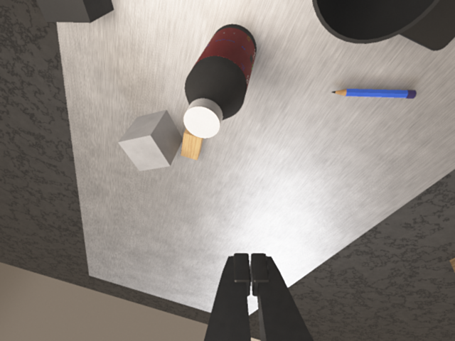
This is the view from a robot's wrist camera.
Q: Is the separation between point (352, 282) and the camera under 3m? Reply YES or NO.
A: YES.
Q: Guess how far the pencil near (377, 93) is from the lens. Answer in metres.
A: 0.329
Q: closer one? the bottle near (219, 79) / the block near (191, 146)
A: bottle
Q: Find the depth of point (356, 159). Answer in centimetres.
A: 41.5
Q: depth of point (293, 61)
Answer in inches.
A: 13.0
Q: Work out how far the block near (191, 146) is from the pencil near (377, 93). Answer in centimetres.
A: 26.7
